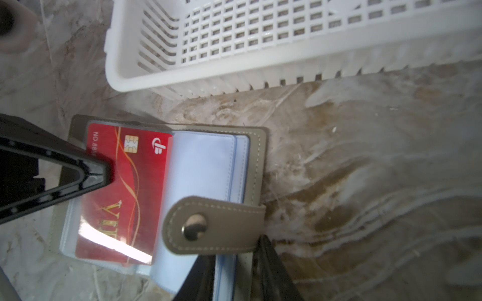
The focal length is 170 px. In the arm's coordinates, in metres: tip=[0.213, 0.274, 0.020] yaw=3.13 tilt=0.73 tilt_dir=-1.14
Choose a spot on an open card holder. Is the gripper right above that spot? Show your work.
Open card holder: pixel (256, 156)
Going straight down, the gripper lands at: (239, 244)
Offset right in the picture ~ 0.009 m
Offset up in the picture ~ 0.047 m
Picture right, in the arm's axes = (cos(yaw), sin(yaw)) = (cos(3.13), sin(3.13)) = (-1.000, 0.012)
Picture up, in the arm's axes = (-sin(yaw), cos(yaw)) = (-0.012, -1.000)
Move = offset right * picture right + offset up * picture up = 0.009 * (-1.000, 0.012) + 0.047 * (-0.012, -1.000) = (-0.010, -0.047) m
Goal = tip + move = (0.213, 0.274) + (-0.010, -0.047) = (0.203, 0.227) m
Distance to move = sqrt((-0.010)**2 + (-0.047)**2) = 0.048 m
Lined up (within 0.02 m)? 0.048 >= 0.02, so no
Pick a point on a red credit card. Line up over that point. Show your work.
Red credit card: pixel (123, 187)
Going straight down, the gripper lands at: (239, 244)
Offset right in the picture ~ -0.081 m
Offset up in the picture ~ 0.029 m
Picture right, in the arm's axes = (cos(yaw), sin(yaw)) = (cos(3.13), sin(3.13)) = (-1.000, 0.012)
Picture up, in the arm's axes = (-sin(yaw), cos(yaw)) = (-0.012, -1.000)
Move = offset right * picture right + offset up * picture up = -0.081 * (-1.000, 0.012) + 0.029 * (-0.012, -1.000) = (0.081, -0.030) m
Goal = tip + move = (0.213, 0.274) + (0.081, -0.030) = (0.294, 0.244) m
Distance to move = sqrt(0.081**2 + (-0.030)**2) = 0.086 m
Lined up before moving (within 0.02 m)? 0.086 >= 0.02, so no
